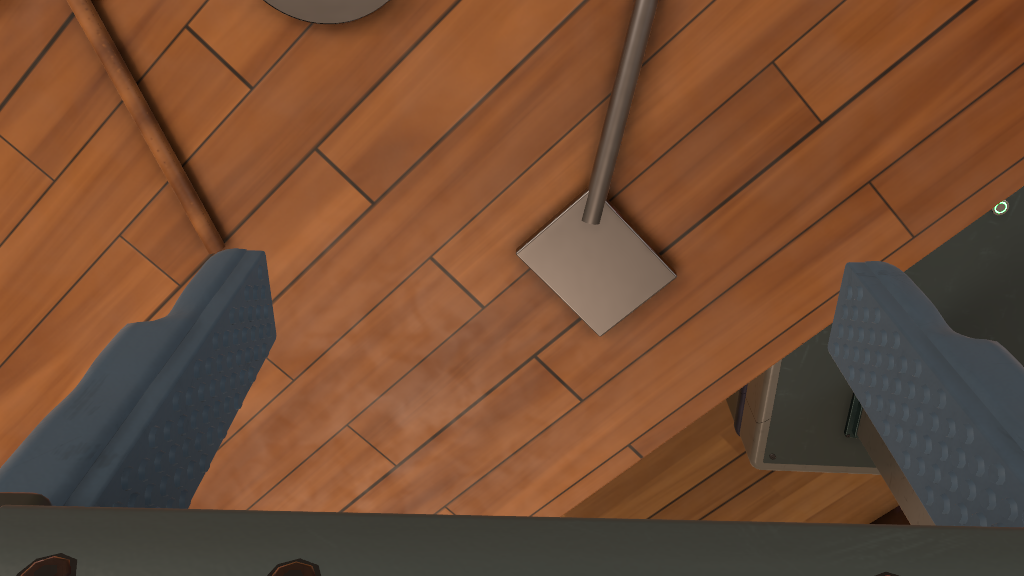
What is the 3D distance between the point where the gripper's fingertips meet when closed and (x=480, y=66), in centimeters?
45.4

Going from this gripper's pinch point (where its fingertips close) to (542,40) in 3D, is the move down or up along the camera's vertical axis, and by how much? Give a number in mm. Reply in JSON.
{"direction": "up", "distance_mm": 175}

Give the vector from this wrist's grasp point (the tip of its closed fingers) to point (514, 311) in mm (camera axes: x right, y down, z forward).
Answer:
(-6, 17, 504)

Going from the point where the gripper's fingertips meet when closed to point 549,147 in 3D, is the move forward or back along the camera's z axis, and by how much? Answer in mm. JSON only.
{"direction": "forward", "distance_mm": 447}

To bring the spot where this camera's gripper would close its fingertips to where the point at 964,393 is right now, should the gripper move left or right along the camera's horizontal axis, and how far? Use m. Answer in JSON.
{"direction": "right", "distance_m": 0.057}

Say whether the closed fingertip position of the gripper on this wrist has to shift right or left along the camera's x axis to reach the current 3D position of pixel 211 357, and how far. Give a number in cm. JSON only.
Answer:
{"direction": "left", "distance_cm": 5.6}

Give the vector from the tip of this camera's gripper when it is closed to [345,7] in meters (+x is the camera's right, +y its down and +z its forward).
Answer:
(-0.122, -0.194, 0.400)

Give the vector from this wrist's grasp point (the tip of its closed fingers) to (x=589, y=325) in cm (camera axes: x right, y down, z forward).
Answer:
(5.4, 2.8, 49.6)

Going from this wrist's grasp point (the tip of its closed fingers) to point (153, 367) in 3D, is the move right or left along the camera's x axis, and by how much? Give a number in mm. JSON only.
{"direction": "left", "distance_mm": 60}

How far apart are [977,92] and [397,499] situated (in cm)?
56.9

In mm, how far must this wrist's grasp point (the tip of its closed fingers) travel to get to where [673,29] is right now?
459

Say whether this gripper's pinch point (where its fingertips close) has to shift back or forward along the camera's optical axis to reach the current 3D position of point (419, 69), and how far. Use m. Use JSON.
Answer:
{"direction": "forward", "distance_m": 0.426}

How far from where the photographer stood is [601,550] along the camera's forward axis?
0.239 feet

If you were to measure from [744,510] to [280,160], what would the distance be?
1.313 meters

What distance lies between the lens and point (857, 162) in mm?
608

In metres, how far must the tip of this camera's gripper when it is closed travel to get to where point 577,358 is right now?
0.525

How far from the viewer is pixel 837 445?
1.258m

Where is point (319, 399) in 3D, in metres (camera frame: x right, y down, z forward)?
(-0.165, 0.095, 0.709)

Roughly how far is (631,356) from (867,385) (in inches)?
21.19

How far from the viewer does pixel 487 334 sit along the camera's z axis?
2.222 ft
